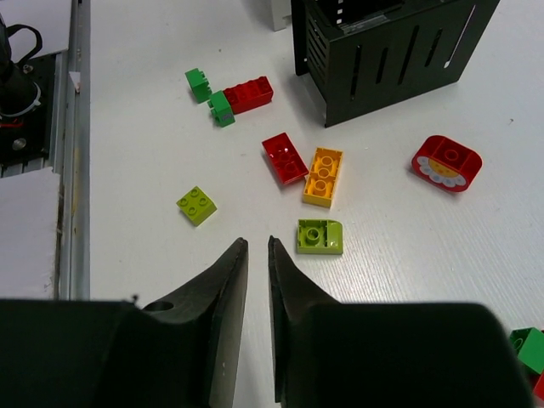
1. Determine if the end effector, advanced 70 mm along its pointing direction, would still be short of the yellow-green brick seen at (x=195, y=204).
Yep.
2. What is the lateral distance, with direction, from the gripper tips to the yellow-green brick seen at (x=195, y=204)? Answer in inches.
left: 3.2
